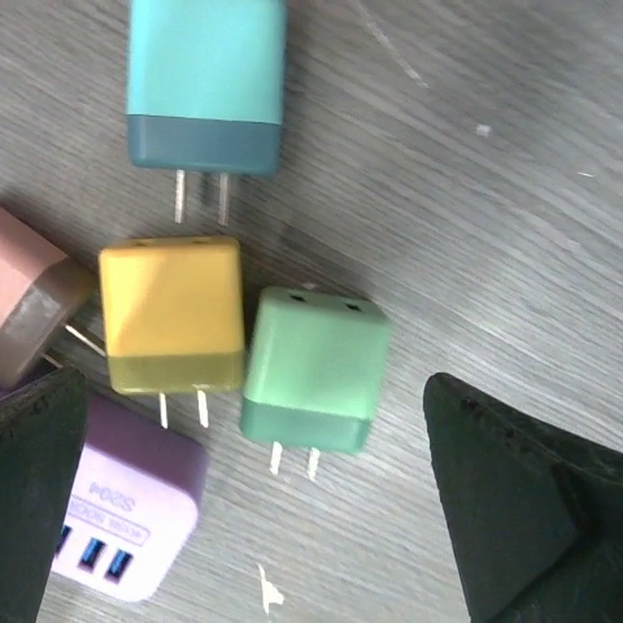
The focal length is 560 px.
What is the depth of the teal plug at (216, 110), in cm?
14.9
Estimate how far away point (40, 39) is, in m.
0.166
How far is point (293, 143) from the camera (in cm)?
17.5
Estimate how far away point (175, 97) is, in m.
0.145
